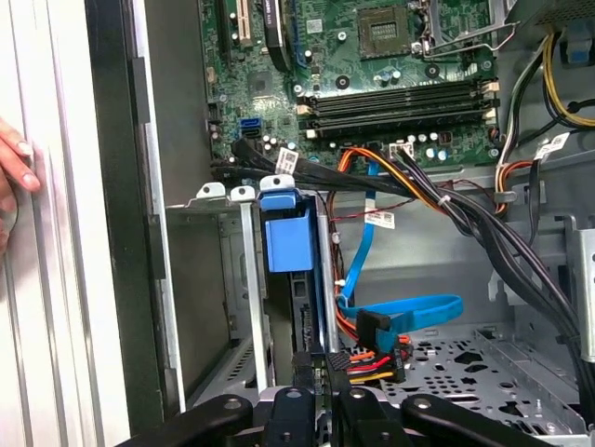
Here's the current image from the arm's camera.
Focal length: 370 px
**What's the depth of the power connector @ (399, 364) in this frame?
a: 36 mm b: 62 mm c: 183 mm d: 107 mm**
c

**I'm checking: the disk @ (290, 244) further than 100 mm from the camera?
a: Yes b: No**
a

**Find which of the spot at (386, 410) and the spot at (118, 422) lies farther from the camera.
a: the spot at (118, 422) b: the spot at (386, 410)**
a

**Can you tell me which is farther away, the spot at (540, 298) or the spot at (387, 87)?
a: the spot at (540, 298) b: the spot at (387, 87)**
b

